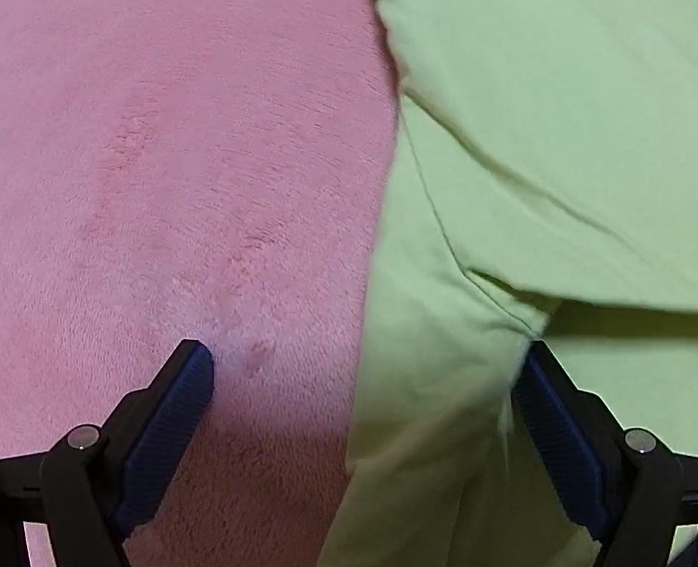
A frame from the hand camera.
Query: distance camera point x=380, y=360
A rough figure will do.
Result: 11 cm, roughly.
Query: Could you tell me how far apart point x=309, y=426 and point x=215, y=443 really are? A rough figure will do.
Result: About 3 cm.
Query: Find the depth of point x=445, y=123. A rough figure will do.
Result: It's 13 cm away.
